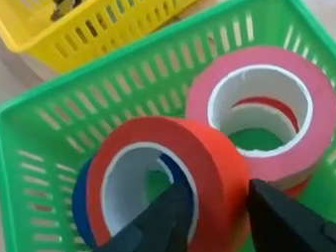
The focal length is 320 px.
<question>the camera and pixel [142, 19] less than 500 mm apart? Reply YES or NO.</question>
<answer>YES</answer>
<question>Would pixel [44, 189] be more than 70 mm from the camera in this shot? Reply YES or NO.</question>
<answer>YES</answer>
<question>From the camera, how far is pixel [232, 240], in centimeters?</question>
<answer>9.4 cm</answer>
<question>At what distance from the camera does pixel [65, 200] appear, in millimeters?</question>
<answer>161 mm</answer>
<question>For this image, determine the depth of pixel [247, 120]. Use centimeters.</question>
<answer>16.3 cm</answer>
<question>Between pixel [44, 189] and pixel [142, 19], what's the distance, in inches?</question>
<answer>4.7 in</answer>
